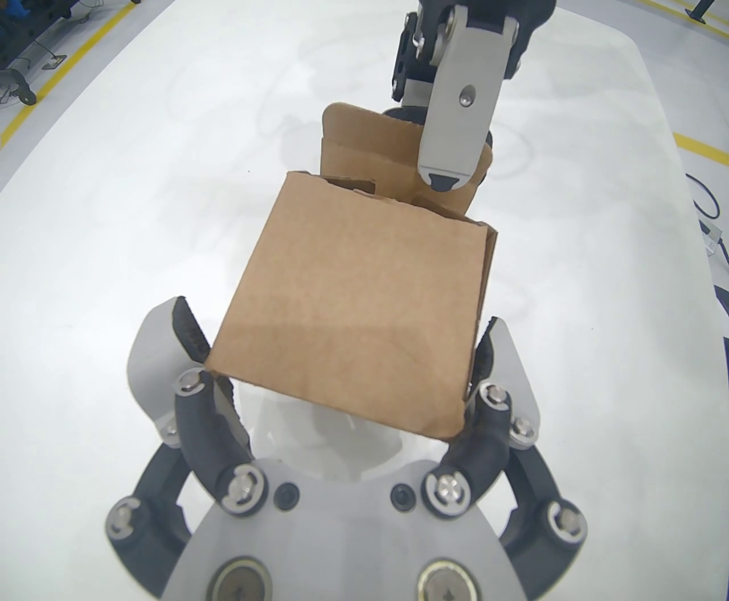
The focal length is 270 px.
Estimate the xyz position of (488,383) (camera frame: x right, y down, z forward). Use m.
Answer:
(0.045, 0.025, 0.086)

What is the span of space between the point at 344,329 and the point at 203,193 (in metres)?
0.184

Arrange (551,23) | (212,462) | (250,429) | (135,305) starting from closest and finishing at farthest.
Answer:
(212,462) < (250,429) < (135,305) < (551,23)

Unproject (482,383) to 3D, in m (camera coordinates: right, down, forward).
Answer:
(0.043, 0.025, 0.086)

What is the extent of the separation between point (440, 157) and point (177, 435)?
4.80 inches

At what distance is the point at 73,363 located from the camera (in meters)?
0.158

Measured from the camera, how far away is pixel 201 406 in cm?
7.2

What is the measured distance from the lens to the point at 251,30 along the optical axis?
10.71 inches

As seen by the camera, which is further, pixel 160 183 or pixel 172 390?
pixel 160 183

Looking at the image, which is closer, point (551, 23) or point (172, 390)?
point (172, 390)

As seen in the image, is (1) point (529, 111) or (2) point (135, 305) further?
(1) point (529, 111)

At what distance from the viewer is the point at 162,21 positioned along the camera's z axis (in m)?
0.279

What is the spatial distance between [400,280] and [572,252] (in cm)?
18.6

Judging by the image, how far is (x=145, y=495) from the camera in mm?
68

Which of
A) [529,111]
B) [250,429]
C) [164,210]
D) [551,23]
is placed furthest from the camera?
[551,23]

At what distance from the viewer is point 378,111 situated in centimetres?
23.6

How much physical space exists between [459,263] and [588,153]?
0.256 meters

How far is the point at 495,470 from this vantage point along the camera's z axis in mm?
66

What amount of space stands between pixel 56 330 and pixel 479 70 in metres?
0.263

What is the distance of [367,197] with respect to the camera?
106 mm

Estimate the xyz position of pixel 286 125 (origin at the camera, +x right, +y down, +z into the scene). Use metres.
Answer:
(-0.053, -0.153, 0.227)

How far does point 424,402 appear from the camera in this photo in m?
0.081

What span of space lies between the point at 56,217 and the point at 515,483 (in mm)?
319
